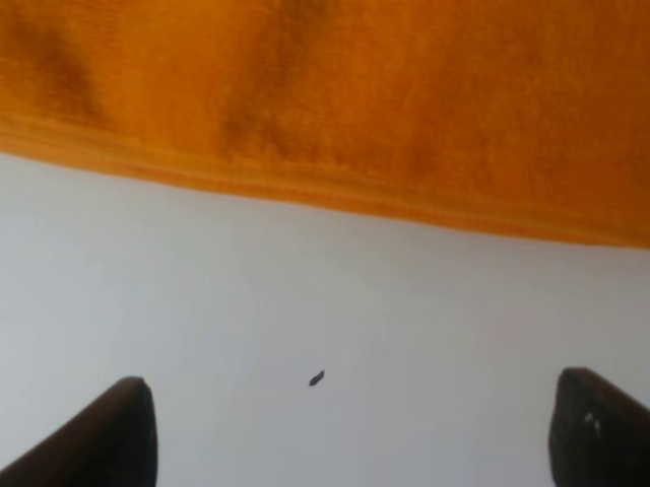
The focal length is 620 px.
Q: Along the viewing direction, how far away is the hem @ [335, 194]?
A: 19.3 centimetres
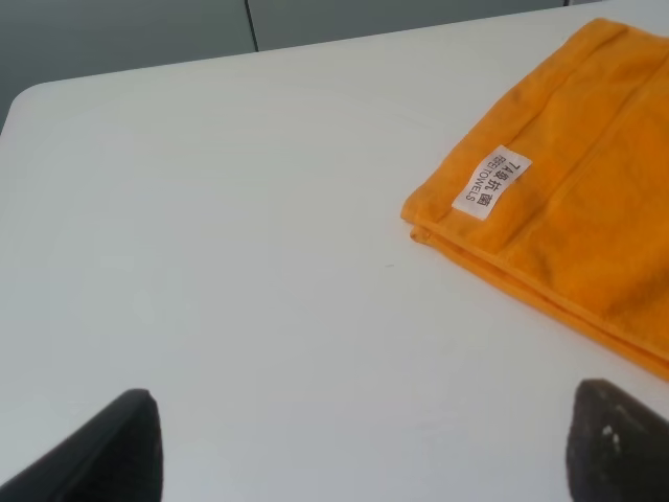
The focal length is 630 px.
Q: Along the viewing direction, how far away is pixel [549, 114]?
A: 53.7 centimetres
